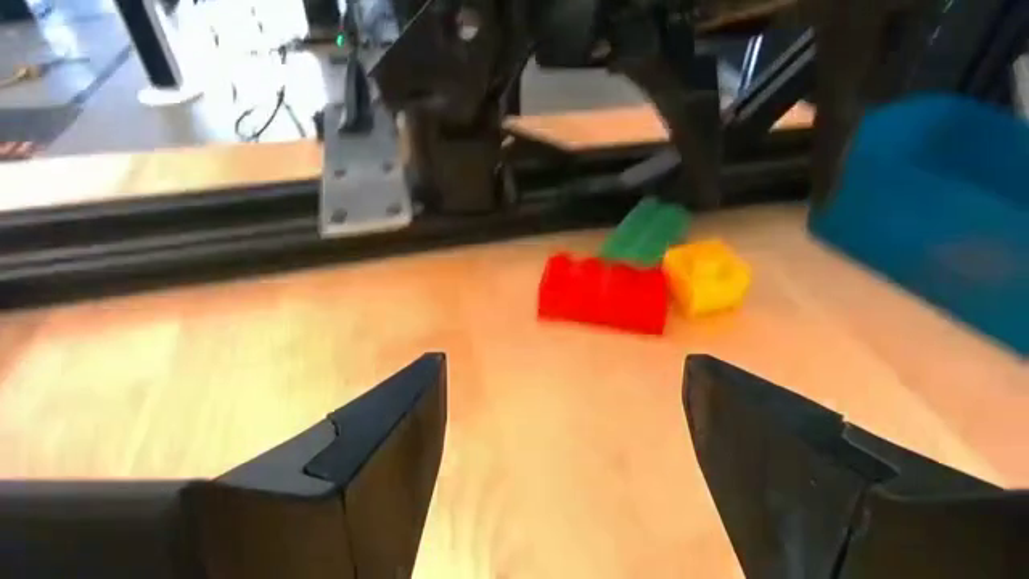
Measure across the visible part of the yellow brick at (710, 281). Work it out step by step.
Actual size ≈ 3.9 cm
Edges: (699, 240), (719, 313)
Size in the image = √((719 − 699)² + (313 − 240)²) = 76 px
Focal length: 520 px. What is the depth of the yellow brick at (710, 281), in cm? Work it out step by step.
Distance from the camera = focal length × actual size / size in the image = 520 × 3.9 / 76 = 26.7 cm
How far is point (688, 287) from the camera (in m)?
0.260
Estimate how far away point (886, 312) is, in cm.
27.4
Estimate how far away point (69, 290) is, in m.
0.271
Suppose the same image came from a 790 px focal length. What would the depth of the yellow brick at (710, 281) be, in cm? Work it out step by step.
Distance from the camera = focal length × actual size / size in the image = 790 × 3.9 / 76 = 40.5 cm
